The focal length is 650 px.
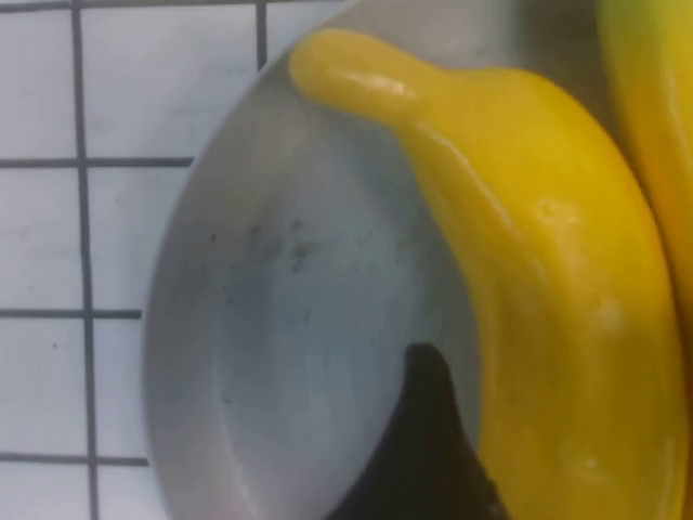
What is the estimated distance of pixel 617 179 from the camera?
0.13m

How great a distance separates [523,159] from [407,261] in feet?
0.15

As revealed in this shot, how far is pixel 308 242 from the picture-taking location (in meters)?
0.17

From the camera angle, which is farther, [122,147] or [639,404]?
[122,147]

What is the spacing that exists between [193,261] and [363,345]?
0.05m

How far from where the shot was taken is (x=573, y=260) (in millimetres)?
123

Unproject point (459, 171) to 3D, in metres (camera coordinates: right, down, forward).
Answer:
(0.023, -0.020, 0.130)

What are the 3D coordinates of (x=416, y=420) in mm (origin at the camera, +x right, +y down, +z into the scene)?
(10, 20, 87)

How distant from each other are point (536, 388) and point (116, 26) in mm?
137

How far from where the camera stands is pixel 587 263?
0.404 feet

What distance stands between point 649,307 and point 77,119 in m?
0.14

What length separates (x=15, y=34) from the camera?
0.17m

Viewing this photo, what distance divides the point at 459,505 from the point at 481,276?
7.8 centimetres

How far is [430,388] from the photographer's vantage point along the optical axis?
0.322 ft

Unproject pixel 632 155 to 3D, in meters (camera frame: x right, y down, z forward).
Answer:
(0.059, -0.024, 0.136)

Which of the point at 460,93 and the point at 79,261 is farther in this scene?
the point at 79,261

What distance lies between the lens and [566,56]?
0.15 m

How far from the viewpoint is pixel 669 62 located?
0.12 m

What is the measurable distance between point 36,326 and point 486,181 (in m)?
0.13

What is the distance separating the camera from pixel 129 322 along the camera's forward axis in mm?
177

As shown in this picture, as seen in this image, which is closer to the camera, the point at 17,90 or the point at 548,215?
the point at 548,215
